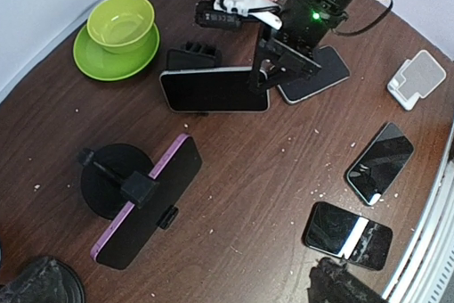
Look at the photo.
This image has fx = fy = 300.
<question>How far forward is the pink-backed phone, measured from the fingertips along where the gripper points?</question>
<answer>7.1 inches</answer>
